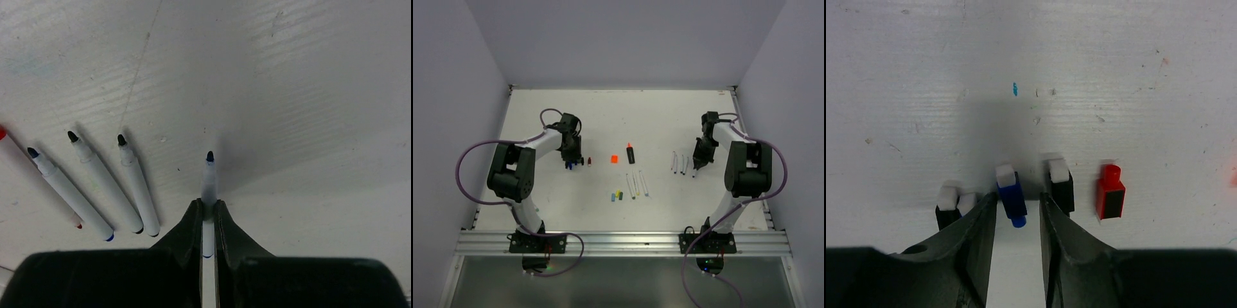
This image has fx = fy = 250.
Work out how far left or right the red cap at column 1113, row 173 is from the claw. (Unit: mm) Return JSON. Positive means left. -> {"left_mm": -52}
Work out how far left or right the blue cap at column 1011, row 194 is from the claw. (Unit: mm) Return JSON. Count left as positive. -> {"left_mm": 5}
